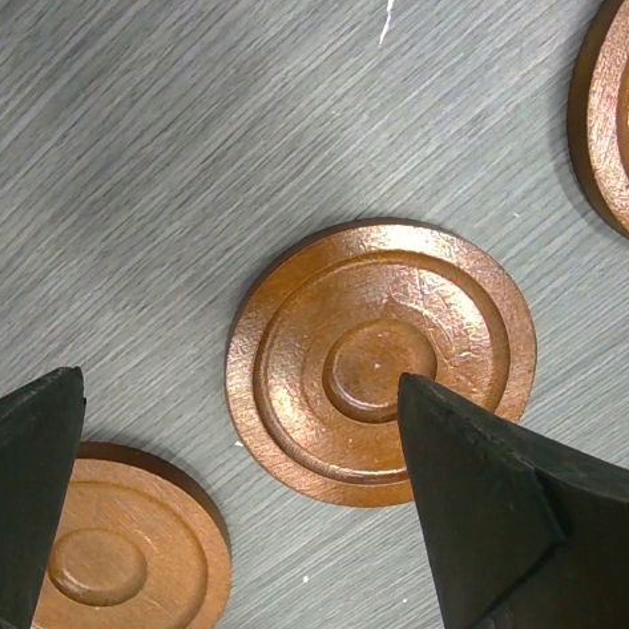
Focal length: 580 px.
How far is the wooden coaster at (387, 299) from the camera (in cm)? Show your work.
Actual size ≈ 10.8 cm
Edge pixels: (249, 451), (496, 263)
Size in pixels = √((496 − 249)² + (451 − 263)²) = 310 px
Depth = focal length × actual size / size in pixels = 580 × 10.8 / 310 = 20.2 cm
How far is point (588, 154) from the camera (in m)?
0.18
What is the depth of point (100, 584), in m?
0.24
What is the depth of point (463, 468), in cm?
10.4
